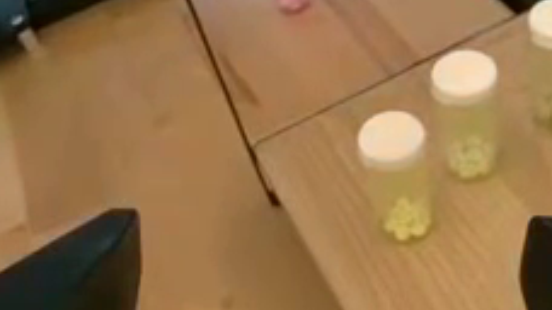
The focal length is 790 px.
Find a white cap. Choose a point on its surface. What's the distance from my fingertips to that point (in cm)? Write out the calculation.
Where the fingertips would meet: at (336, 254), depth ≈ 11.0 cm
White cap: at (393, 136), depth ≈ 31.5 cm
Ahead = object depth - fingertip depth = 31.5 - 11.0 = 20.5 cm
Right of the fingertips ≈ 4.2 cm
Down from the fingertips ≈ -1.1 cm
Total distance = √(ahead² + right² + down²) = √(20.5² + 4.2² + (-1.1)²) = 21.0 cm
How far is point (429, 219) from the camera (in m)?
0.354
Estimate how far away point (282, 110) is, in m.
0.494
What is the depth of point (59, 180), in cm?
50.1
